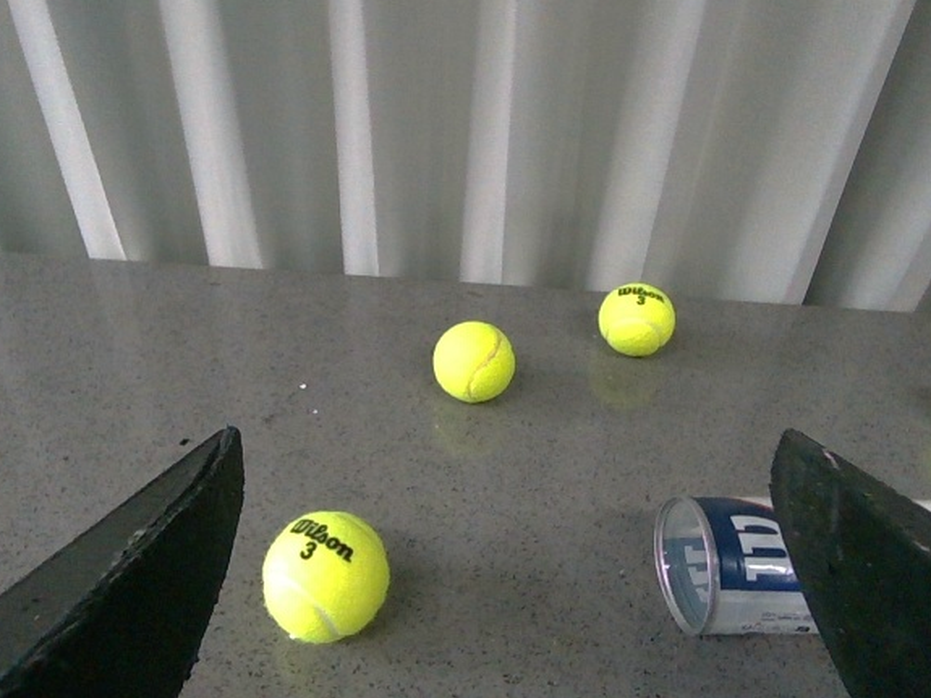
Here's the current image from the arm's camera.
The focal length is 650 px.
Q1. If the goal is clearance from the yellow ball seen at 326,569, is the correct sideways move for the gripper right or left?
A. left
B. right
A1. B

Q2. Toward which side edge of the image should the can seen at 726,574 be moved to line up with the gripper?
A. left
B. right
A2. A

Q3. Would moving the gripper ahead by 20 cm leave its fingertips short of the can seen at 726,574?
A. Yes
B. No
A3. B

